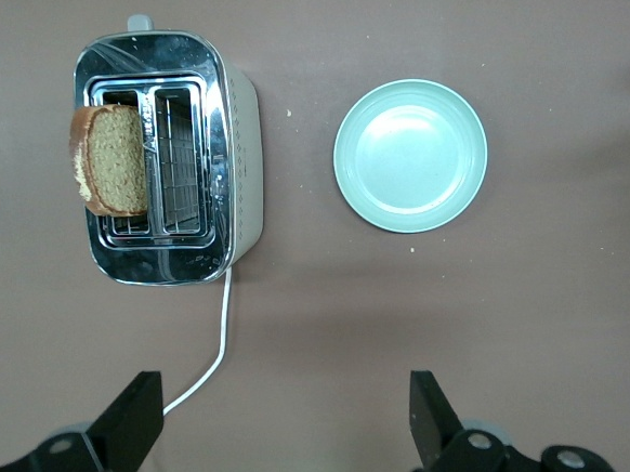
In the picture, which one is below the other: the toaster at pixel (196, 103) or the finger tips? In the picture, the finger tips are below the toaster at pixel (196, 103).
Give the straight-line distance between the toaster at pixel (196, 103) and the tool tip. Looks like 306 mm.
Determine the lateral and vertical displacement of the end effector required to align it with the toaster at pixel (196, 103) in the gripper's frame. Move the gripper 102 mm left and 153 mm up.
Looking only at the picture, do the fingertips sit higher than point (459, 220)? No.
